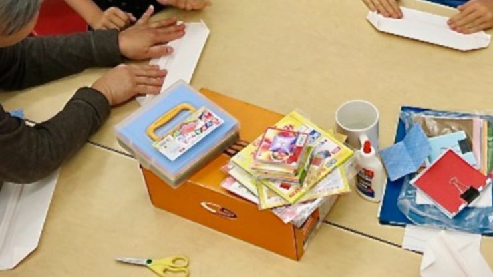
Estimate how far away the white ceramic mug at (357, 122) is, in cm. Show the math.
Opposite edges: (357, 100), (357, 149)
Actual span ≈ 8.6 cm
Span in pixels = 149 - 100 = 49 px
Focal length ≈ 690 px
Distance = focal length * actual span / span in pixels = 690 * 8.6 / 49 = 121.1 cm
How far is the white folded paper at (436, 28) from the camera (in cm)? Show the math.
Opposite edges: (368, 13), (490, 43)
Actual span ≈ 26.7 cm
Span in pixels = sqrt((490 - 368)^2 + (43 - 13)^2) = 126 px
Distance = focal length * actual span / span in pixels = 690 * 26.7 / 126 = 146.2 cm
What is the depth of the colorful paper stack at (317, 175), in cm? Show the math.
Opposite edges: (250, 201), (336, 136)
Actual span ≈ 16.5 cm
Span in pixels = sqrt((336 - 250)^2 + (201 - 136)^2) = 108 px
Distance = focal length * actual span / span in pixels = 690 * 16.5 / 108 = 105.4 cm
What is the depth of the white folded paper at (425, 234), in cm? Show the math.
Opposite edges: (403, 237), (480, 246)
Actual span ≈ 12.4 cm
Span in pixels = sqrt((480 - 403)^2 + (246 - 237)^2) = 78 px
Distance = focal length * actual span / span in pixels = 690 * 12.4 / 78 = 109.7 cm
